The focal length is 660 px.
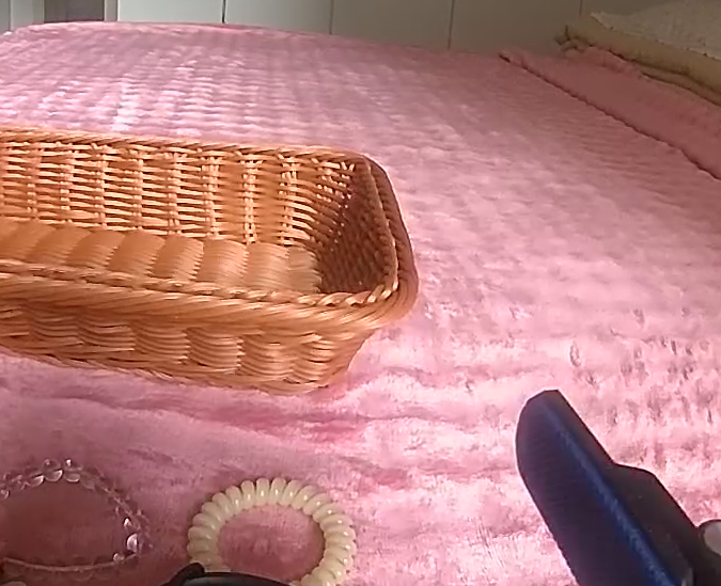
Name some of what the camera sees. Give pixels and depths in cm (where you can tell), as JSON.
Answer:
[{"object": "pink bedspread", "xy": [629, 274], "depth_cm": 44.5}, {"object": "empty wicker basket", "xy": [106, 274]}, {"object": "cream coil band", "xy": [271, 533]}]

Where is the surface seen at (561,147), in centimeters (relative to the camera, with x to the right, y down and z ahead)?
(24.0, -16.4, 73.9)

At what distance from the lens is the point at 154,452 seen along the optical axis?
0.24m

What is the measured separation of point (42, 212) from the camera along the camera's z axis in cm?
38.4

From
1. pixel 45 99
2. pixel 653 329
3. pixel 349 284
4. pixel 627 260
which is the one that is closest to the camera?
pixel 349 284

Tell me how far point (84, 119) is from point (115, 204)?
279mm

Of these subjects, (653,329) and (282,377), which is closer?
(282,377)

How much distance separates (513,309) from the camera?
379 mm

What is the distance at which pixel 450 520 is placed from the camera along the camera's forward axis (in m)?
0.23

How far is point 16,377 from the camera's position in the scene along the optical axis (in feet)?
0.85

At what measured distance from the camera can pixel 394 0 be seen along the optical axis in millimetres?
2035

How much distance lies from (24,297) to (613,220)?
18.57 inches

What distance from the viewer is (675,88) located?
1.10 metres

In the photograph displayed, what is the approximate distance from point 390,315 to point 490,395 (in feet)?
0.29

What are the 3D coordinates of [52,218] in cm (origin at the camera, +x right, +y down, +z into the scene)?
(-19.5, -4.6, 38.5)

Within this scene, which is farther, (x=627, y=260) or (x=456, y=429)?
(x=627, y=260)

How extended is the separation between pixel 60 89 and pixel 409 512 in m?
0.70

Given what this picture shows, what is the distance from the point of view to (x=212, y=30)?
4.212 feet
